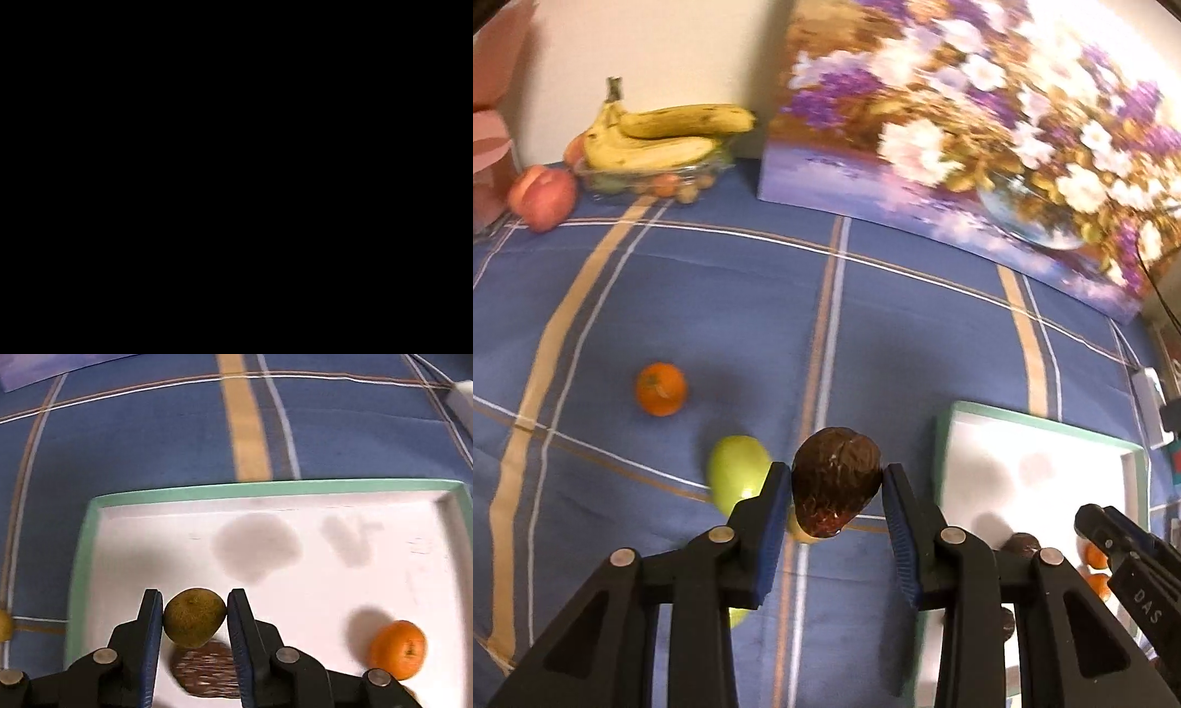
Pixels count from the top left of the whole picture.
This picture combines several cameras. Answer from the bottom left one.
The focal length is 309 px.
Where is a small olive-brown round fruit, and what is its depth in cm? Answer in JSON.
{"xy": [194, 616], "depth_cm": 11.3}
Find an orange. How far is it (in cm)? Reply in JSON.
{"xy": [397, 650], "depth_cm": 13.5}
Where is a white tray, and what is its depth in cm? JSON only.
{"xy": [293, 491], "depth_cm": 19.9}
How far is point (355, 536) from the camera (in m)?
0.20
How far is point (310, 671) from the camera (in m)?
0.07
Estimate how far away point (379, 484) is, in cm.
18.7
